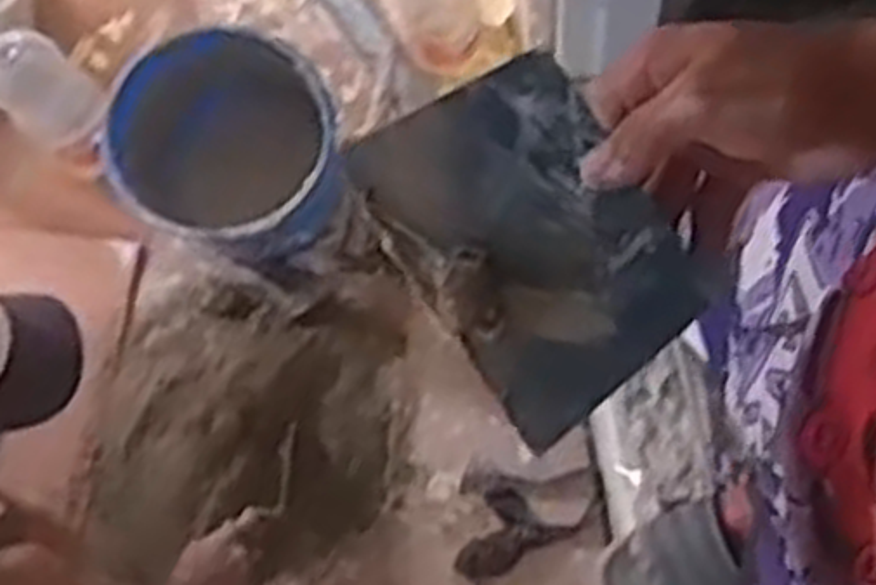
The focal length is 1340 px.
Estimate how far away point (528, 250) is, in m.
0.53
